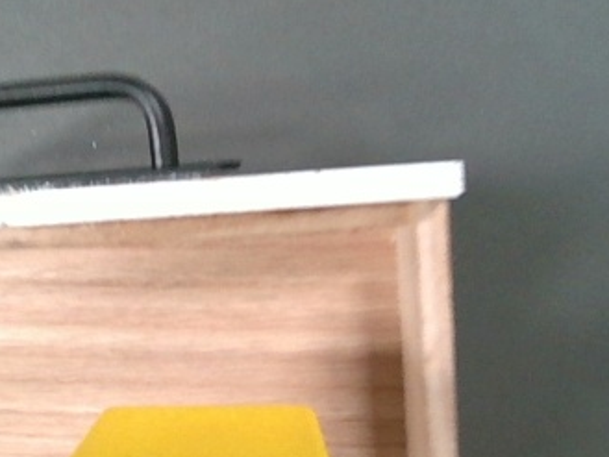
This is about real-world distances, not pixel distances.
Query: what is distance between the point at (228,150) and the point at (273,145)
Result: Best guess: 0.023 m.
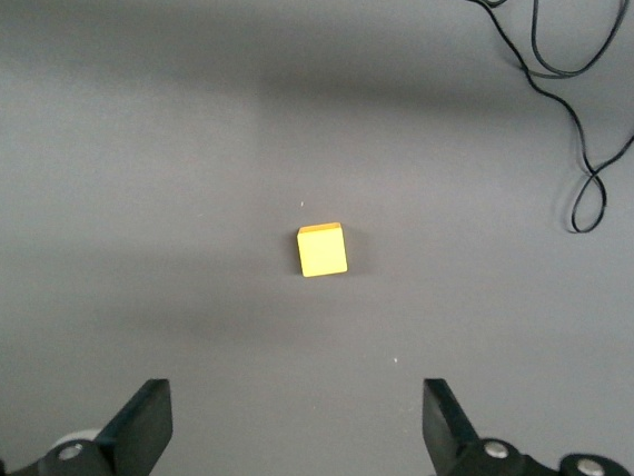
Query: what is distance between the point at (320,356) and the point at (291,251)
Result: Best guess: 0.143 m.
